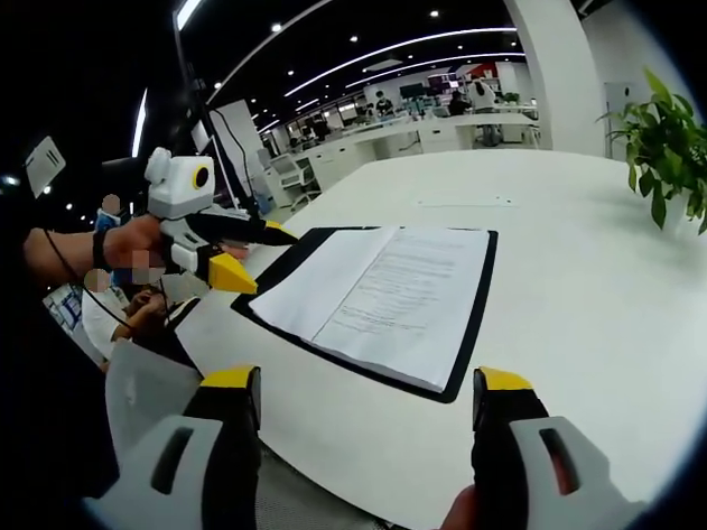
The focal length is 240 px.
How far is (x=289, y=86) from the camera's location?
14.344ft

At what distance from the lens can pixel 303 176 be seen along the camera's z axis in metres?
3.15

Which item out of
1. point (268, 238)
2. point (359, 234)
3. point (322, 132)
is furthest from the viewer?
point (322, 132)

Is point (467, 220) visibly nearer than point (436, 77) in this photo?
Yes

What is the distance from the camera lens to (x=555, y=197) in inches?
15.77

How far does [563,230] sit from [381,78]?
21.771 feet

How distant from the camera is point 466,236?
38.8 cm

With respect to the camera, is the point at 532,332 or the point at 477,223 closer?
the point at 532,332

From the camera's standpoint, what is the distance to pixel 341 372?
27.1 centimetres

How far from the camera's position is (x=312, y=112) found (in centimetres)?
506.5

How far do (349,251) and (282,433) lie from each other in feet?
1.18

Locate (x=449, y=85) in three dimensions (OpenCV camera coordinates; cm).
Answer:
(196.2, -376.9, 359.4)

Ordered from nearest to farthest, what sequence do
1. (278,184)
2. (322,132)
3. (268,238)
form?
(268,238) < (278,184) < (322,132)

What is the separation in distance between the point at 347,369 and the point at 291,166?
337.8 centimetres

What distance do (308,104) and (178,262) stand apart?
20.767ft

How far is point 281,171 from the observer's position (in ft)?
10.73

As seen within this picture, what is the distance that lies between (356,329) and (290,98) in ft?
20.60

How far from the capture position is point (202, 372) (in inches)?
13.47

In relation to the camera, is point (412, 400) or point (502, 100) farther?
point (502, 100)

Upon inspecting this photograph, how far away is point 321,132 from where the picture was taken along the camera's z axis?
15.451ft

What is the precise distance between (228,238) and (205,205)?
0.05 m

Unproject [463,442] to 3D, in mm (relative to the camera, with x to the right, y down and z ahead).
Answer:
(100, 163, 156)

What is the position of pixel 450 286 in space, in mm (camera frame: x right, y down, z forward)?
(136, 29, 310)
